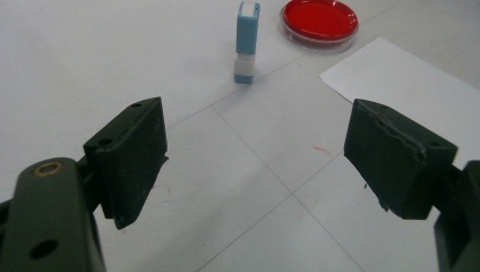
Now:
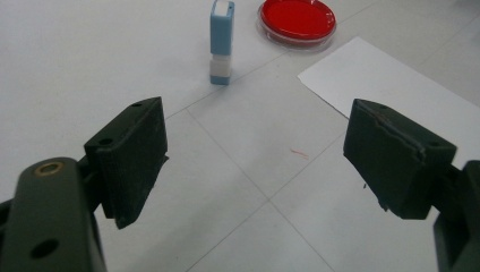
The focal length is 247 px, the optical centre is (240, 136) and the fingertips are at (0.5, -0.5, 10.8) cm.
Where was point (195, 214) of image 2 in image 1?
[220, 205]
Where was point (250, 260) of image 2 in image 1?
[274, 250]
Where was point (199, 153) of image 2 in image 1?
[224, 148]
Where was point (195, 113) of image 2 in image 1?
[220, 110]
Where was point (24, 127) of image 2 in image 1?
[64, 121]
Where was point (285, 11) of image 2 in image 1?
[307, 13]
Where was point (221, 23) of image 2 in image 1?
[248, 23]
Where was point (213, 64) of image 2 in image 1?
[238, 63]
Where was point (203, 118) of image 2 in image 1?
[228, 115]
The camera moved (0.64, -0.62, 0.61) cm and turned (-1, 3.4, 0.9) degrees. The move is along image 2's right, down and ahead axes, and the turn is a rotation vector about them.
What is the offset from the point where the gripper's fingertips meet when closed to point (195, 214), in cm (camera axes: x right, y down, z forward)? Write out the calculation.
Match in image 1: (220, 205)
Lens distortion: small
Without the rotation = (220, 205) rotated by (1, -3.4, -0.9) degrees = (206, 201)
Parallax in y = 201 - 214 = -13 px
Pixels from centre = 201 - 136 = 65 px
Depth = (focal length * move down - pixels from centre * move ahead) / parallax = (247 * (-0.62) - 65 * 0.61) / (-13) = (-153.14 - 39.65) / (-13) = -192.79 / (-13) = 14.8 cm
Right of the camera = (x - centre x) * depth / focal length = (195 - 240) * 14.8 / 247 = -2.7 cm
Down from the camera = (y - centre y) * depth / focal length = (214 - 136) * 14.8 / 247 = 4.7 cm
Offset = (right, down, depth) - fingertips = (-2.7, 4.7, 14.8) - (0.5, -0.5, 10.8) = (-3.2, 5.2, 4.0) cm
Between the fingers? no
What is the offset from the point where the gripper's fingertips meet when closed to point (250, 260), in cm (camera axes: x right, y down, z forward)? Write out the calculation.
Match in image 1: (274, 250)
Lens distortion: small
Without the rotation = (274, 250) rotated by (1, -3.4, -0.9) degrees = (261, 244)
Parallax in y = 244 - 260 = -16 px
Pixels from centre = 244 - 136 = 108 px
Depth = (focal length * move down - pixels from centre * move ahead) / parallax = (247 * (-0.62) - 108 * 0.61) / (-16) = (-153.14 - 65.88) / (-16) = -219.02 / (-16) = 13.7 cm
Right of the camera = (x - centre x) * depth / focal length = (250 - 240) * 13.7 / 247 = 0.6 cm
Down from the camera = (y - centre y) * depth / focal length = (260 - 136) * 13.7 / 247 = 6.9 cm
Offset = (right, down, depth) - fingertips = (0.6, 6.9, 13.7) - (0.5, -0.5, 10.8) = (0.1, 7.4, 2.9) cm
Between the fingers? no
